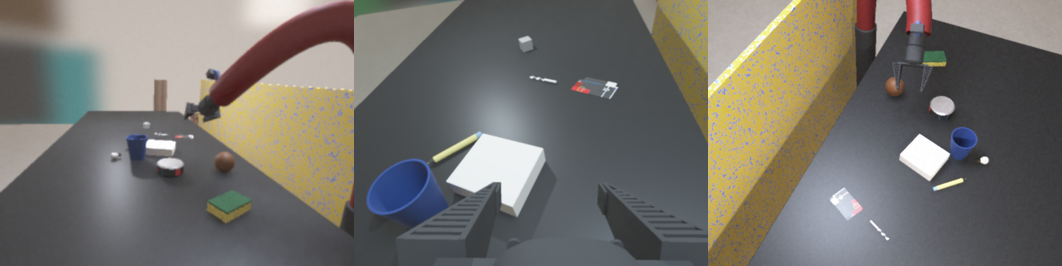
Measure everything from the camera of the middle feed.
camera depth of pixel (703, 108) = 73.1 centimeters
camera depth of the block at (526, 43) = 64.4 centimeters
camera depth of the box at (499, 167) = 34.3 centimeters
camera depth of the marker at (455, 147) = 41.7 centimeters
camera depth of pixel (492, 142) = 38.0 centimeters
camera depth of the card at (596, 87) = 48.8 centimeters
